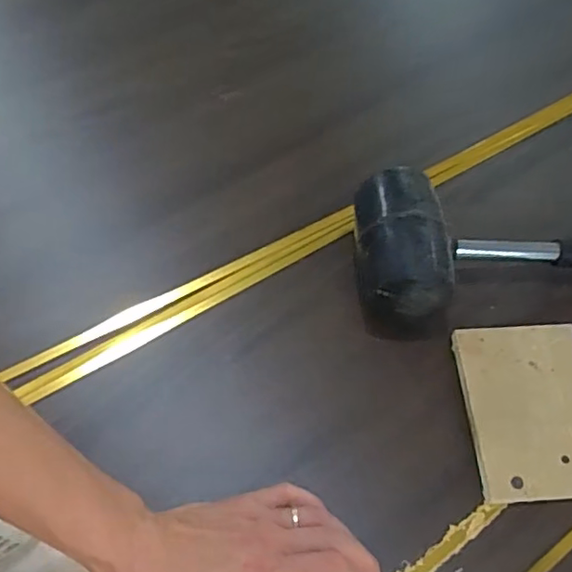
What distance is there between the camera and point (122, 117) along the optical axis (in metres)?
0.605

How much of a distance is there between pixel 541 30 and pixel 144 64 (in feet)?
1.403

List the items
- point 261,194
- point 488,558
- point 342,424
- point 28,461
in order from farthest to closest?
point 261,194, point 342,424, point 488,558, point 28,461

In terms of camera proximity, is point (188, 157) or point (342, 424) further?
point (188, 157)

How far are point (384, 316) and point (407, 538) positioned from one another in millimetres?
179

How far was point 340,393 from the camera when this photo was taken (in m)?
0.453

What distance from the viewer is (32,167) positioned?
56.2 cm

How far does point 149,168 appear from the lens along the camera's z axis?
1.876 feet

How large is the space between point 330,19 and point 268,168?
0.208m

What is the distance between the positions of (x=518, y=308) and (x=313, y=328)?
0.578 ft

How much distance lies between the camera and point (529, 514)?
15.82 inches

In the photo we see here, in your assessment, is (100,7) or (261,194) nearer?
(261,194)

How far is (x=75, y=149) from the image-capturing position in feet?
1.892

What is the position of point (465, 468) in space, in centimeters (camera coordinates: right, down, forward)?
(13.3, 13.5, 41.8)

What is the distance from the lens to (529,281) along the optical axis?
0.512 m

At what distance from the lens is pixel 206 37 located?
66.0cm

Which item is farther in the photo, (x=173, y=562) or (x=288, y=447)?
(x=288, y=447)

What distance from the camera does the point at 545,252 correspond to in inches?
19.59

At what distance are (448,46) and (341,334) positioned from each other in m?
0.367

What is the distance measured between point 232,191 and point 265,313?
0.426ft

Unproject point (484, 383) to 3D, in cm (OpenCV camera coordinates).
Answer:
(15.4, 7.8, 45.2)

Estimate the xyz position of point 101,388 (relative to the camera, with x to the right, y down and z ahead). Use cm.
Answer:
(-14.1, 8.0, 44.2)

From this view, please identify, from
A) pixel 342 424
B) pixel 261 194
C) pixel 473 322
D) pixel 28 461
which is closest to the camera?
pixel 28 461
